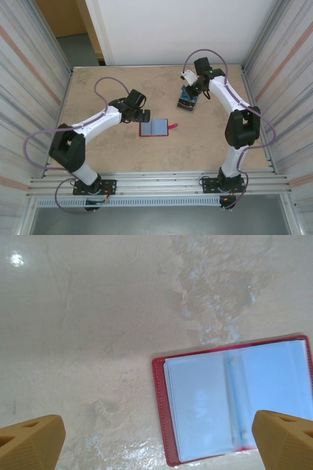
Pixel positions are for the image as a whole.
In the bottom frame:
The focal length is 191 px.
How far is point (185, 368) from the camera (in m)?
0.186
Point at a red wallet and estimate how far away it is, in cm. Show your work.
Pixel: (234, 401)
Edges: (228, 345), (246, 450)
Size in the image = √((246 - 228)² + (450 - 345)²) = 107 px
Real size ≈ 10.6 cm
Depth = focal length × real size / size in the image = 191 × 10.6 / 107 = 18.9 cm
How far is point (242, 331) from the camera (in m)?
0.192
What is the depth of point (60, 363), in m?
0.184
